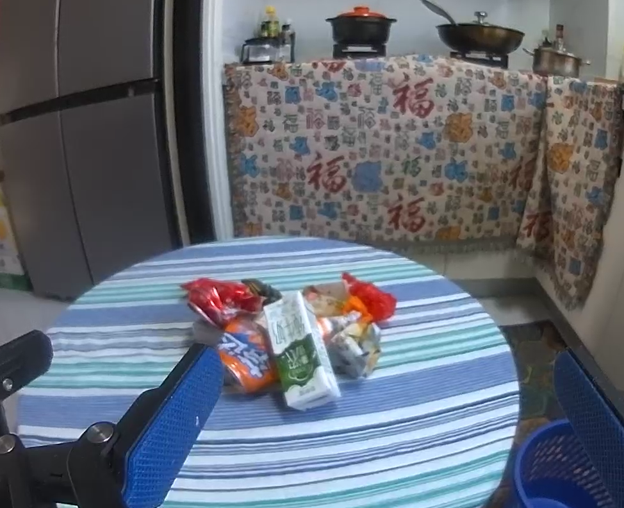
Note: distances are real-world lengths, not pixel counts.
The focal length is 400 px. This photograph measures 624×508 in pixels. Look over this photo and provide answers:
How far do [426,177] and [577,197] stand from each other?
17.92 inches

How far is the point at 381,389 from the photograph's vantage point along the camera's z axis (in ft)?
1.385

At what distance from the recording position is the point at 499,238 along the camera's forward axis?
1.212m

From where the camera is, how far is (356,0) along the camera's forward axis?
4.599ft

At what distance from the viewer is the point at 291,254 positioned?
74.3cm

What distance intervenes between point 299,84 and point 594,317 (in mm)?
1072

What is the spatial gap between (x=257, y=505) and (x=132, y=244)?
118.7cm

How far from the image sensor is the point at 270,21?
134.7 centimetres

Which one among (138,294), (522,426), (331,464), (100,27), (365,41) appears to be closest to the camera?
(331,464)

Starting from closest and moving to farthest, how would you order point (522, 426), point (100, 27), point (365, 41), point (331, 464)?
point (331, 464) < point (522, 426) < point (100, 27) < point (365, 41)

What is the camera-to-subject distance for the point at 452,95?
1010mm

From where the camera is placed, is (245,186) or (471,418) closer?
(471,418)

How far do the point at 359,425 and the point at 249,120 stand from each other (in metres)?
0.954

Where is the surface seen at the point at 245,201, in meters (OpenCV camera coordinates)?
(-0.213, -0.163, 1.217)

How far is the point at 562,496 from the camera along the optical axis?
587 millimetres

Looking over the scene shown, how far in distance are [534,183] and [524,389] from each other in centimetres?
62.8

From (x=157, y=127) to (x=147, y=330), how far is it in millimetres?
774

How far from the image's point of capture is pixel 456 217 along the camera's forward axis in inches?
46.59

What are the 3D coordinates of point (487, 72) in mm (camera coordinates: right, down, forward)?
(493, -530, 966)

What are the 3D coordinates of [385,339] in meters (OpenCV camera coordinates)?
(0.095, 0.115, 0.508)

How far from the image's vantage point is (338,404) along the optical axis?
0.398m

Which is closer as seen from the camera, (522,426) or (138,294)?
(138,294)
